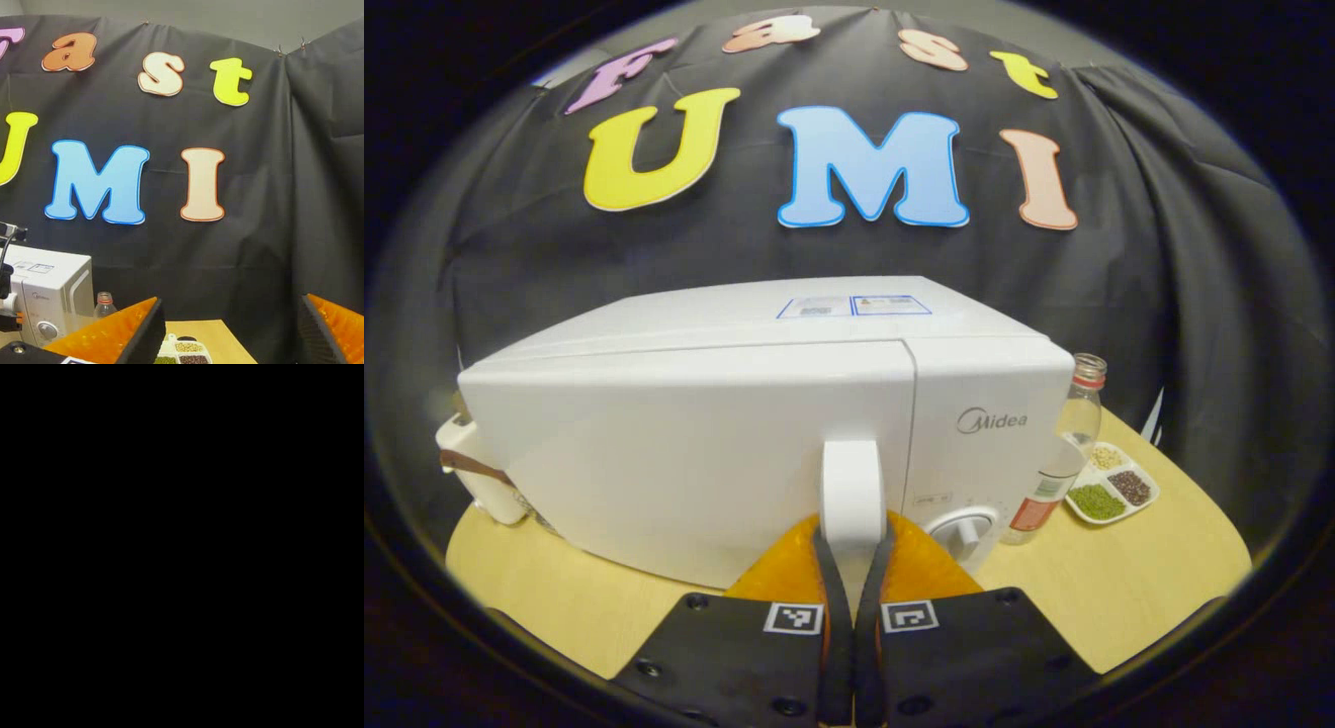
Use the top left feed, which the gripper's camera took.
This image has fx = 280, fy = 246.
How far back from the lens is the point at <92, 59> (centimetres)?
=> Approx. 102.4 cm
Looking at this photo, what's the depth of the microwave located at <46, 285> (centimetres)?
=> Approx. 43.3 cm
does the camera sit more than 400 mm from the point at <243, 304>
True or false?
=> True
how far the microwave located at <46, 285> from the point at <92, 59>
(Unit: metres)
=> Approx. 1.000 m
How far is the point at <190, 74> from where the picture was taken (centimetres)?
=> Approx. 109.7 cm
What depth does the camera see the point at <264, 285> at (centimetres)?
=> Approx. 91.1 cm
